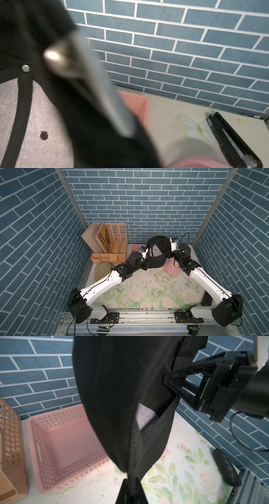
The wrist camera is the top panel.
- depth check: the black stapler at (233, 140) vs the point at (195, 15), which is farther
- It's the black stapler at (233, 140).
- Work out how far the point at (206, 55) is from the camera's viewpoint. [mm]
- I'd say 441 millimeters.
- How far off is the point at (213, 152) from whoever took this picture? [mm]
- About 453 millimeters.
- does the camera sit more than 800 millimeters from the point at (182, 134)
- No
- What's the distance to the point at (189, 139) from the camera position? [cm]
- I'd estimate 46.6 centimeters.
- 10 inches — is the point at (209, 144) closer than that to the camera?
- No
